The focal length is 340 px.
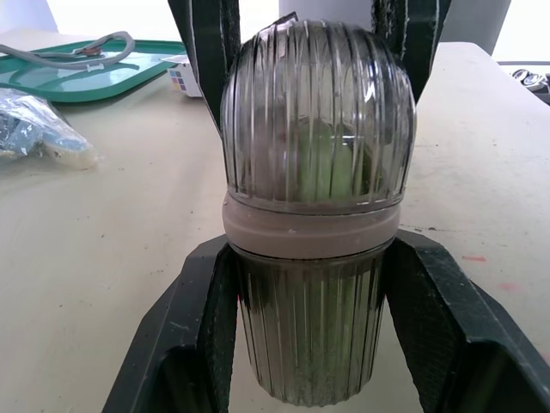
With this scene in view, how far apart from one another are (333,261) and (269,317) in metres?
0.02

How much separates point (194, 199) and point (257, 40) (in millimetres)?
153

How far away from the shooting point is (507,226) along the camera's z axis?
7.63 inches

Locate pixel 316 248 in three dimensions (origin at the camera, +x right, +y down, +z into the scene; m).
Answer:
(0.007, 0.008, 0.068)

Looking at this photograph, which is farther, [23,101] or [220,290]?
[23,101]

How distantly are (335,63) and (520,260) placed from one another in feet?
0.54

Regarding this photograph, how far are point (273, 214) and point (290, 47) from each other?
33 mm

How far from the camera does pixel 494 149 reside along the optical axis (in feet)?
0.88

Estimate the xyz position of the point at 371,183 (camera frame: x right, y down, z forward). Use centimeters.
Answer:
(1.8, -0.5, 6.7)

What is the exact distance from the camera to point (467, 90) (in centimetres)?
37.1

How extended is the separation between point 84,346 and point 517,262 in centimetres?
20.4

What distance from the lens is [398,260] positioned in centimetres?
8.0

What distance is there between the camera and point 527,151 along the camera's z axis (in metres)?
0.27

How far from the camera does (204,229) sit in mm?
188

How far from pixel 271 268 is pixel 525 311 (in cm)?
13.6

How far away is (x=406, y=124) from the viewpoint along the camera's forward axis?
0.224 ft

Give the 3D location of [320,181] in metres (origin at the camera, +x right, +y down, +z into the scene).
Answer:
(0.007, -0.005, 0.064)

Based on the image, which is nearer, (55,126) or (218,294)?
(218,294)

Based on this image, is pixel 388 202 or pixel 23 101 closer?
pixel 388 202

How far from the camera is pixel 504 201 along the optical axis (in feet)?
0.70

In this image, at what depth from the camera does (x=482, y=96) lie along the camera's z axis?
357 millimetres
